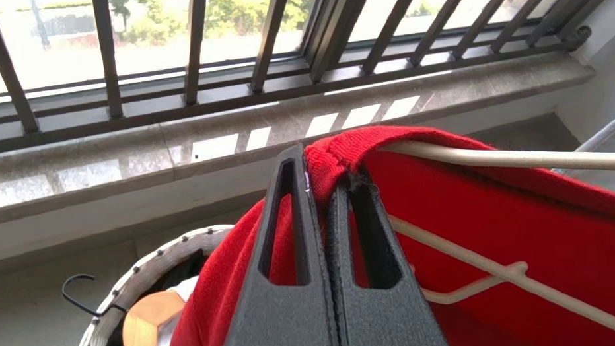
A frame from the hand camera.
does the camera sit more than 22 inches from point (x=139, y=173)
Answer: Yes
What margin of depth does point (x=519, y=90) have over point (x=265, y=14)? Use a full sentence.
Answer: The difference in camera distance, point (x=519, y=90) minus point (x=265, y=14), is 16 inches.
how far away is point (x=10, y=245) from point (x=123, y=235)
Use a full sentence.
Answer: Between point (x=123, y=235) and point (x=10, y=245), the distance is 8 inches.
In terms of depth, which comes first from the camera: point (x=123, y=235) or point (x=123, y=137)? Use a full sentence.
Answer: Weighing point (x=123, y=235) against point (x=123, y=137) for camera distance, the nearer is point (x=123, y=137).
Is point (x=10, y=245) or point (x=404, y=100) the nearer one? Use a full sentence.
Answer: Measured from the camera, the closer of point (x=10, y=245) and point (x=404, y=100) is point (x=10, y=245).
Can you estimate how far point (x=404, y=100) is from point (x=265, y=14)? Use a full sentence.
Answer: Measured in 3D, the distance from point (x=265, y=14) to point (x=404, y=100) is 16 inches.
